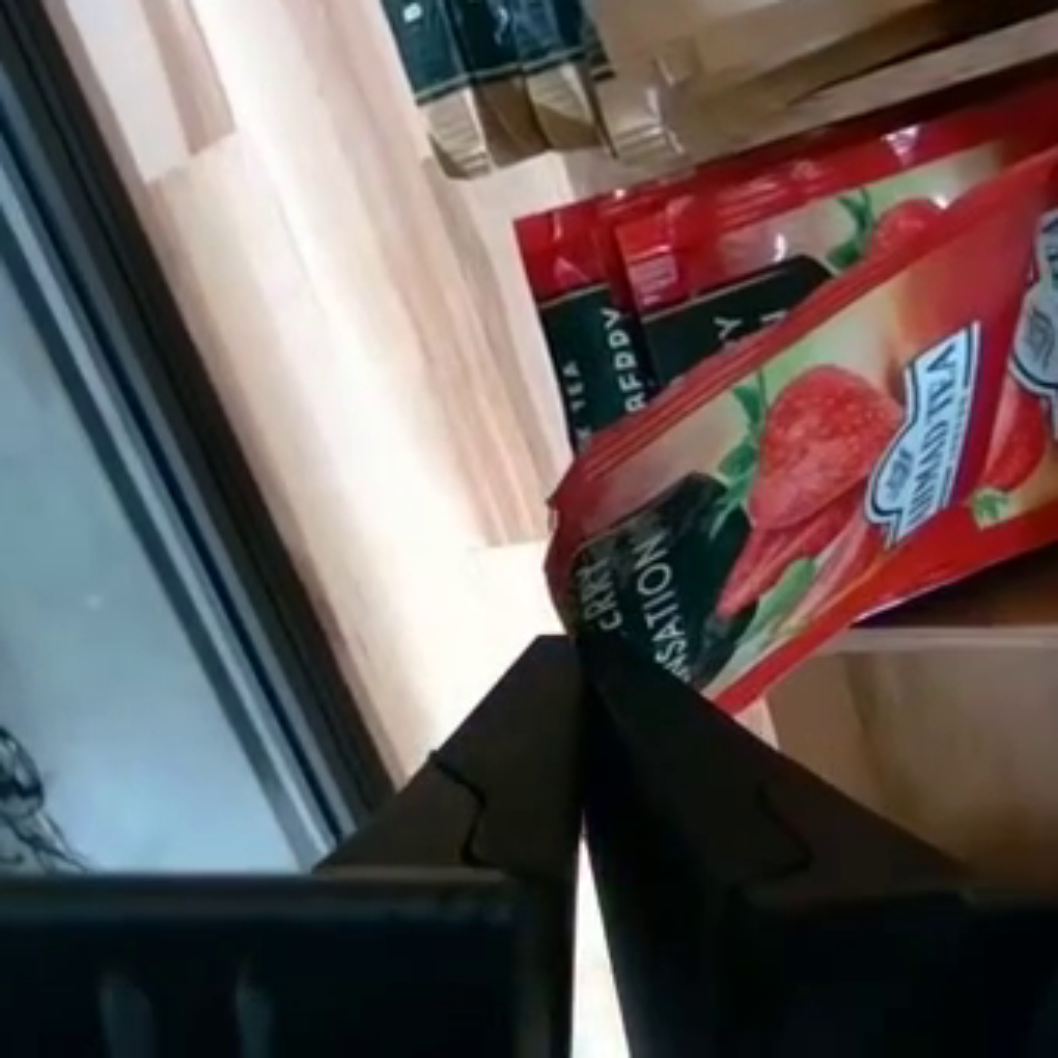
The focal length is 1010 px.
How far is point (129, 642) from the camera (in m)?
1.95
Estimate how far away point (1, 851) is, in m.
2.62
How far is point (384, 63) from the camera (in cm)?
20.9
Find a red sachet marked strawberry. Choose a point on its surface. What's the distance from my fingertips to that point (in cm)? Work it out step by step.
Where the fingertips would meet: at (584, 683), depth ≈ 11.0 cm
Red sachet marked strawberry: at (835, 415), depth ≈ 11.8 cm
Forward = object depth - fingertip depth = 11.8 - 11.0 = 0.8 cm
Right of the fingertips ≈ 3.0 cm
Down from the fingertips ≈ -3.0 cm
Distance = sqrt(forward^2 + right^2 + down^2) = sqrt(0.8^2 + 3.0^2 + (-3.0)^2) = 4.3 cm
